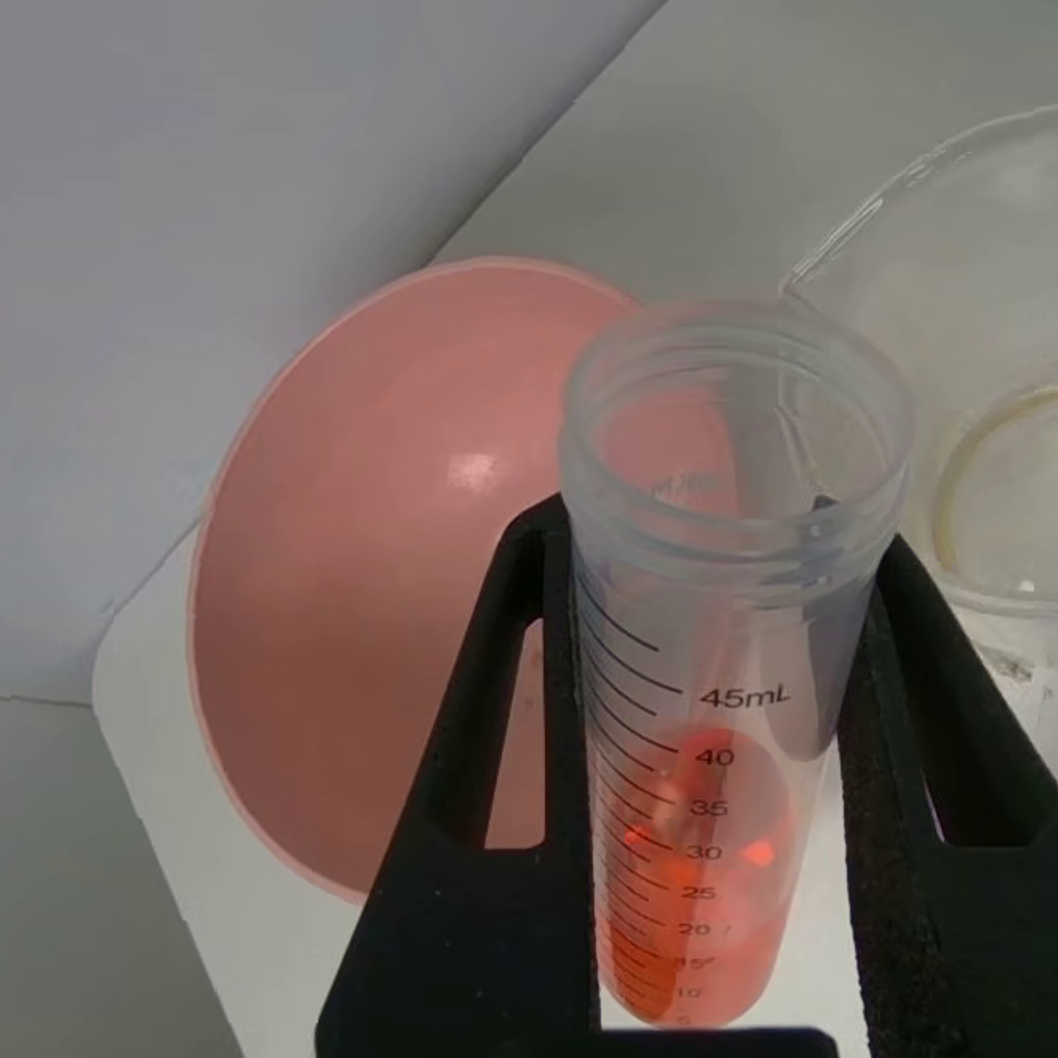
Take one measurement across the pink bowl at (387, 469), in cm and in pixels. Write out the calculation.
Real size ≈ 14.2 cm
Edges: (236, 802), (493, 258)
Apparent size = sqrt((493 - 236)^2 + (802 - 258)^2) = 602 px
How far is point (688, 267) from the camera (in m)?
0.308
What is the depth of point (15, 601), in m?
0.348
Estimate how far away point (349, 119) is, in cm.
29.7
